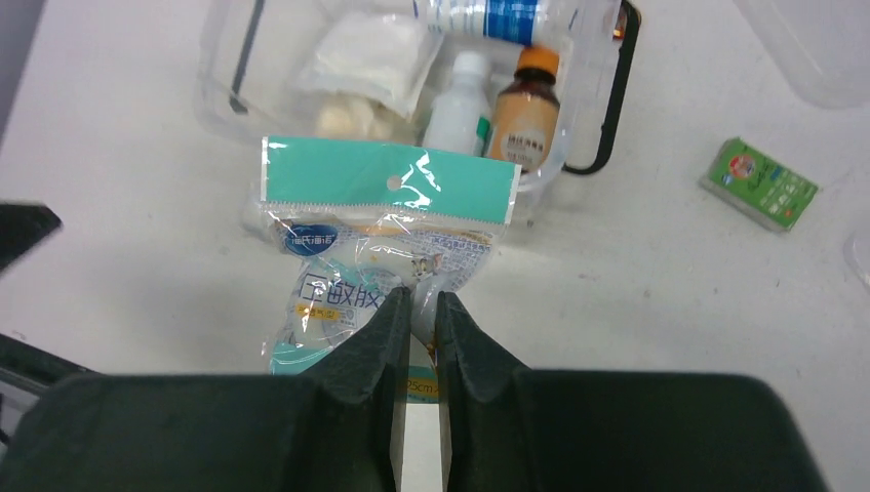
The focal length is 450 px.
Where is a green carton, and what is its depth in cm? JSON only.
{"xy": [768, 192], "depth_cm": 28.0}
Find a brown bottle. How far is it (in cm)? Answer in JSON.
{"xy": [526, 105], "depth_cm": 29.2}
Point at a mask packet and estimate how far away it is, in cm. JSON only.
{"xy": [388, 212], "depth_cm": 14.5}
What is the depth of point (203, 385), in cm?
3.3
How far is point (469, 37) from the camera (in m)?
0.35
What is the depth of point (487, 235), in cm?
14.7
